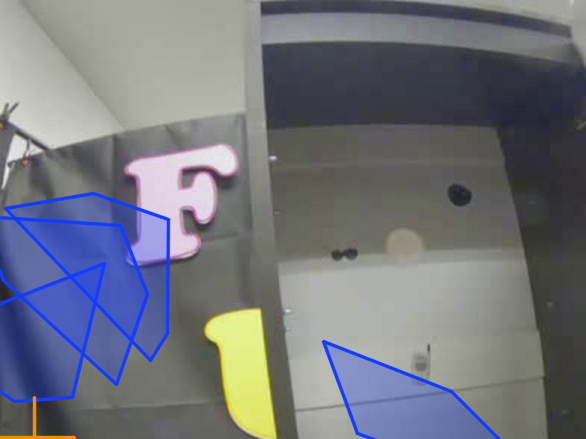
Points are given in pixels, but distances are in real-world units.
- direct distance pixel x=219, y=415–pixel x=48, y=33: 104.4 inches
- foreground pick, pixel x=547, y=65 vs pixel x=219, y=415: Pixel x=547, y=65
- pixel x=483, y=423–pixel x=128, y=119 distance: 139.2 inches
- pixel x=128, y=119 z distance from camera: 138.2 inches
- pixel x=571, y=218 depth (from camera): 22.4 inches
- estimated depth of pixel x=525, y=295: 25.4 inches
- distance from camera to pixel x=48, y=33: 93.6 inches
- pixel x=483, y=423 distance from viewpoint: 22.5 inches
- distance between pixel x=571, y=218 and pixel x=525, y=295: 6.3 inches
